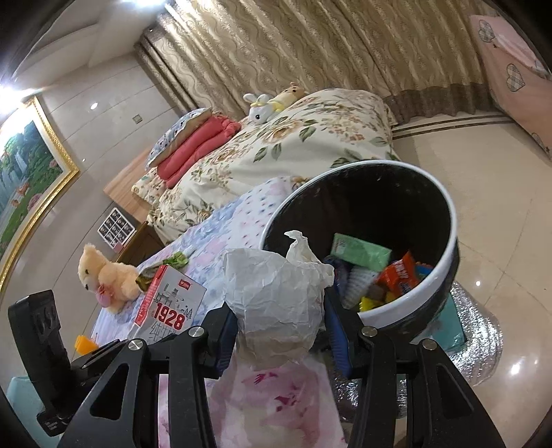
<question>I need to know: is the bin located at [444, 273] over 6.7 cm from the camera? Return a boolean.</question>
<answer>true</answer>
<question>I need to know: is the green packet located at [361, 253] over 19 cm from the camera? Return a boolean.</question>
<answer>true</answer>
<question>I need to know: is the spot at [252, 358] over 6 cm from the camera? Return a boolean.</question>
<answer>true</answer>
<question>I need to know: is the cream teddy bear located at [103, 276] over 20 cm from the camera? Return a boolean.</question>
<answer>true</answer>
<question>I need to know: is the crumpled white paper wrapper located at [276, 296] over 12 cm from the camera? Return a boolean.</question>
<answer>false</answer>
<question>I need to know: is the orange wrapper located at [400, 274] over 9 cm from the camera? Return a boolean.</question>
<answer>true</answer>
